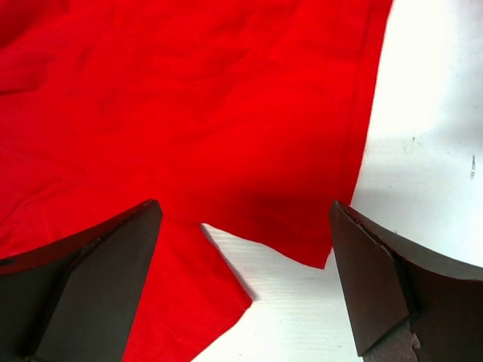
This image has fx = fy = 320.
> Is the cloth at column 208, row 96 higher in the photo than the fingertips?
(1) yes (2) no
(1) yes
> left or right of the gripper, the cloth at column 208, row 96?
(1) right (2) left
(2) left
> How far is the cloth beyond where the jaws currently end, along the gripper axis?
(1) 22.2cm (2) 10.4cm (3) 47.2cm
(2) 10.4cm
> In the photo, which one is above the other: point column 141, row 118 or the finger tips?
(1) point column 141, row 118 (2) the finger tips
(1) point column 141, row 118
